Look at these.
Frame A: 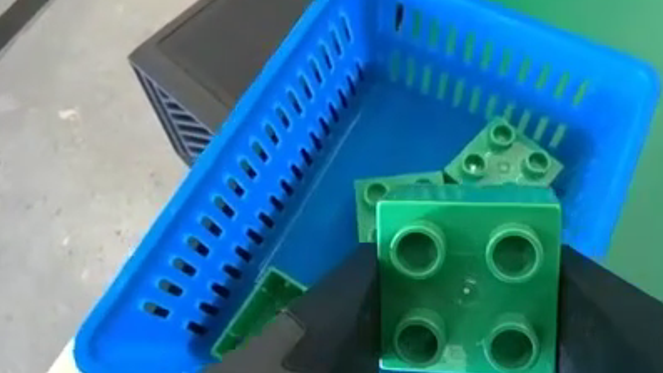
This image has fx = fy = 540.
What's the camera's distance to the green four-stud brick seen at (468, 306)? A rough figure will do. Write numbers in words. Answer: nine centimetres
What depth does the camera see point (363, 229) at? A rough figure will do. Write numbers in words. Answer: eighteen centimetres
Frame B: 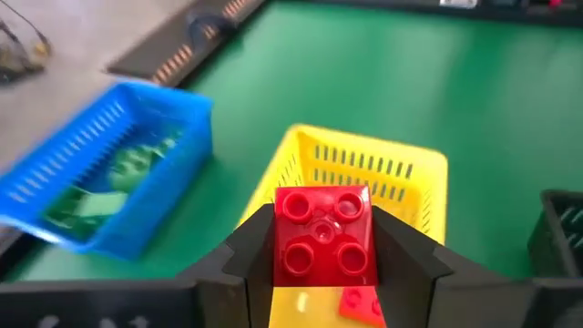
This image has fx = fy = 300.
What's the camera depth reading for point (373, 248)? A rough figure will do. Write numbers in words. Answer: nine centimetres
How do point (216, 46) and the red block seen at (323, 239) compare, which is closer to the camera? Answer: the red block seen at (323, 239)
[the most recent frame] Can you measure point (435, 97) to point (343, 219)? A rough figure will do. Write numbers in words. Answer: thirty centimetres
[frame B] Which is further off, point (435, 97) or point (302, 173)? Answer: point (435, 97)
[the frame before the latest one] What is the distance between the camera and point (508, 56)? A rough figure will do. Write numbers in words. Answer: seventeen centimetres
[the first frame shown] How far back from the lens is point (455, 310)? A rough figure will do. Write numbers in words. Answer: nine centimetres
